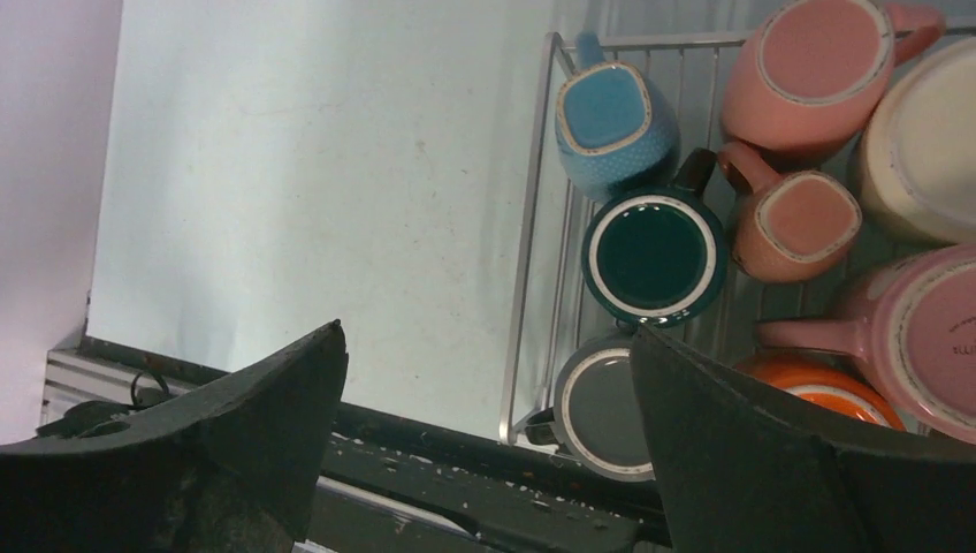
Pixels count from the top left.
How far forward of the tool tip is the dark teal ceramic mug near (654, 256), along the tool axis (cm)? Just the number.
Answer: 10.4
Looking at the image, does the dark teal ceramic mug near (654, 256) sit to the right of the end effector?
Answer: yes
